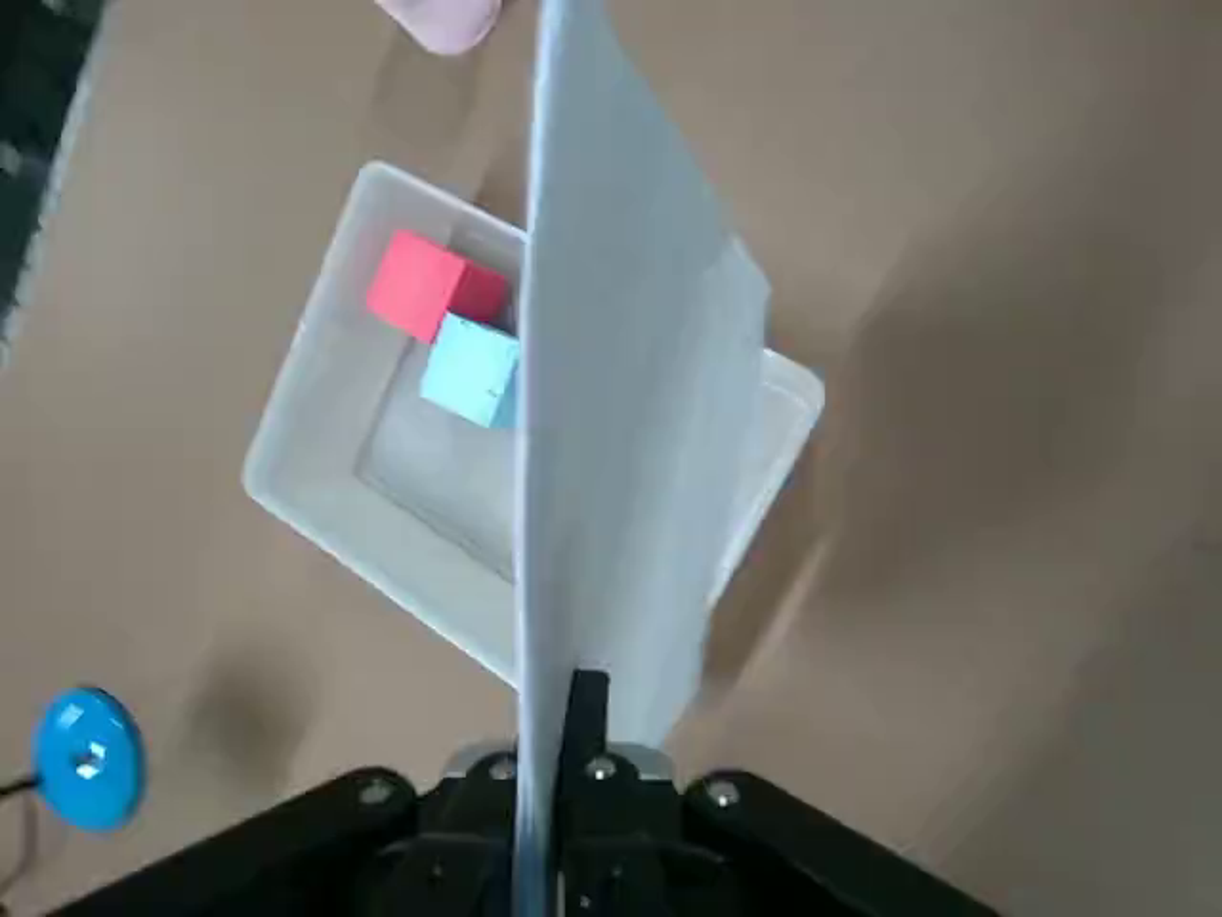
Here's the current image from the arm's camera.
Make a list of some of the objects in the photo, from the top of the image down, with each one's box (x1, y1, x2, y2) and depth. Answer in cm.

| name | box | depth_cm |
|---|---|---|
| white plastic container | [244, 162, 823, 684] | 57.8 |
| pink object | [367, 231, 508, 344] | 49.6 |
| light blue cube | [420, 313, 519, 428] | 48.5 |
| blue round disc | [34, 688, 145, 831] | 71.0 |

